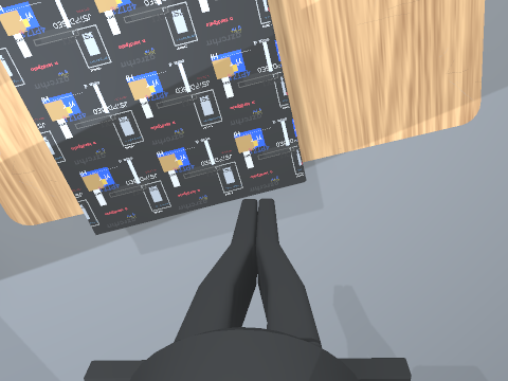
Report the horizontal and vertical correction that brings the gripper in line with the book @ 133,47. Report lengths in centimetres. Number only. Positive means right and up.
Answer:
[-7.2, +6.1]
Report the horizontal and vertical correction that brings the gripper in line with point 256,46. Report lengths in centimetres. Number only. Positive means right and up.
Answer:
[-0.4, +6.0]
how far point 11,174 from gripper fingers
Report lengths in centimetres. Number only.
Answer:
20.8
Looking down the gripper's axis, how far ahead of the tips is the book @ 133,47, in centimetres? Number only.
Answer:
7.8
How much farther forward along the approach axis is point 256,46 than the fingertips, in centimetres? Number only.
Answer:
8.7
